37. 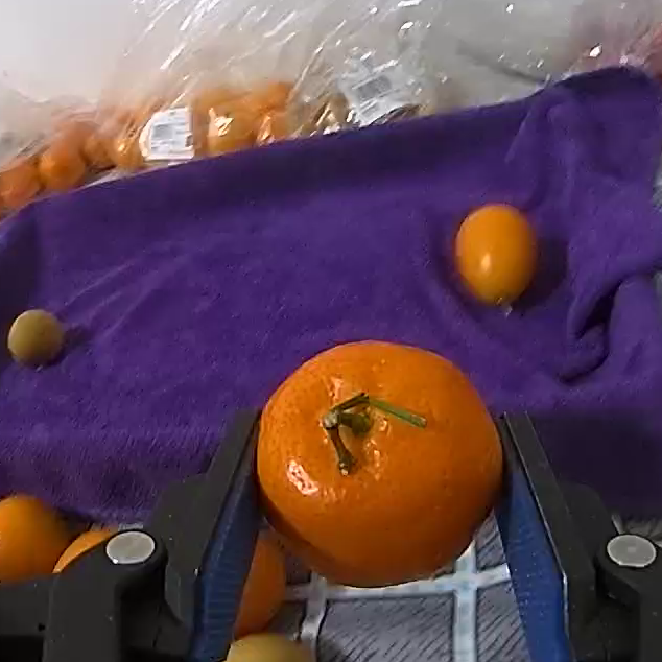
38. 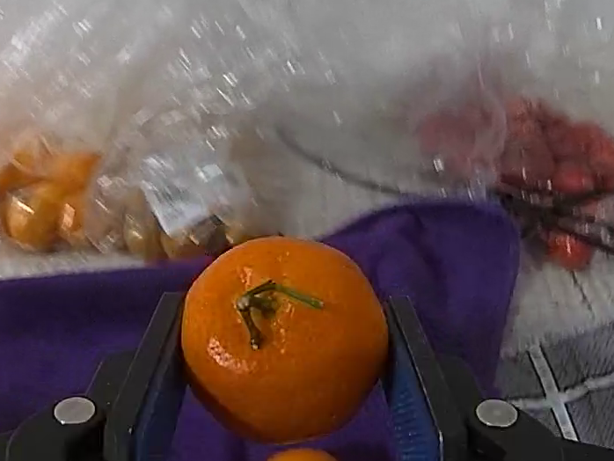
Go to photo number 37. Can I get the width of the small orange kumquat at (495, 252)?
0.032 meters
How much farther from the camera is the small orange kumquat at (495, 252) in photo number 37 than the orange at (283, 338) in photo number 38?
0.143 meters
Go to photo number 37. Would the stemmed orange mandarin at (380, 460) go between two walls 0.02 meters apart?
no
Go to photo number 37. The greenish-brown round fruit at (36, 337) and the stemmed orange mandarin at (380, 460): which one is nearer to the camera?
the stemmed orange mandarin
